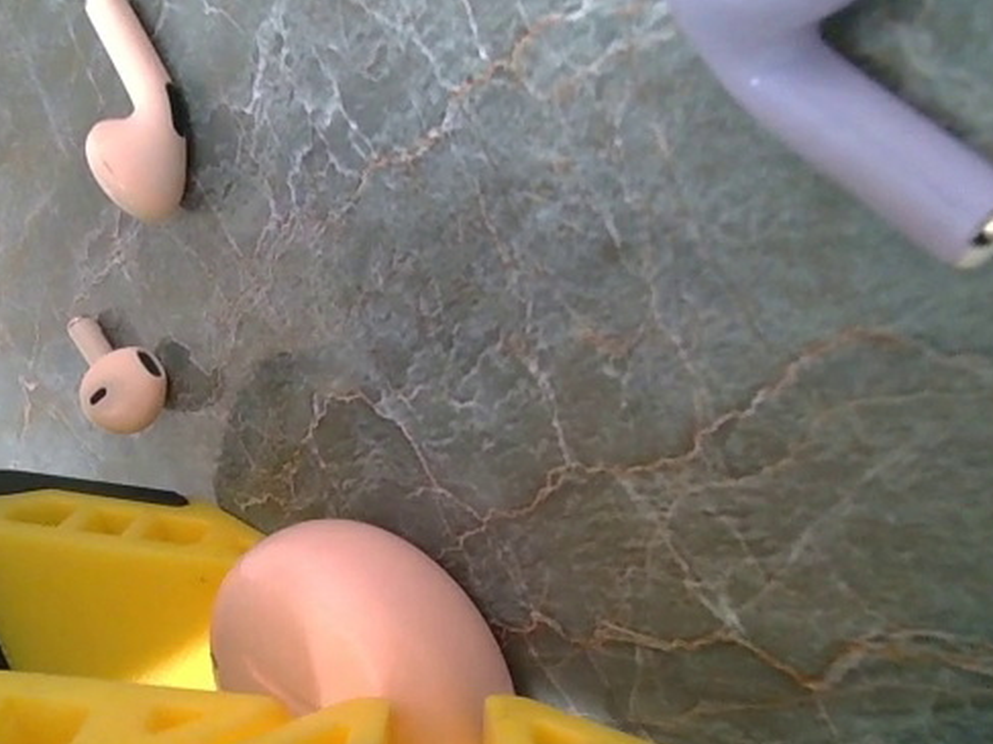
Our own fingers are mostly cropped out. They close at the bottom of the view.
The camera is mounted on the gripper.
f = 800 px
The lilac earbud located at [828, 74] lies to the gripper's right.
